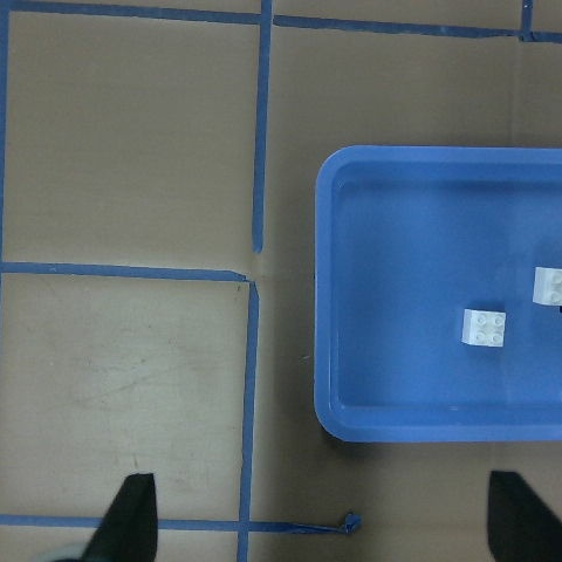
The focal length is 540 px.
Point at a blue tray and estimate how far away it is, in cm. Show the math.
Pixel: (432, 233)
Edges: (484, 149), (484, 439)
Apparent size = 439 - 149 = 290 px
Actual size ≈ 26.5 cm
Distance from the camera = focal length · actual size / apparent size = 540 · 26.5 / 290 = 49.3 cm
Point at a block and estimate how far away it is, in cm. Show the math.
Pixel: (484, 327)
Edges: (462, 326), (503, 330)
Apparent size = √((503 - 462)² + (330 - 326)²) = 41 px
Actual size ≈ 3.7 cm
Distance from the camera = focal length · actual size / apparent size = 540 · 3.7 / 41 = 48.7 cm
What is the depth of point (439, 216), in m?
0.52
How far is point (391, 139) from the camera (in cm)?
51.3
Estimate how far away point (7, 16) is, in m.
0.50
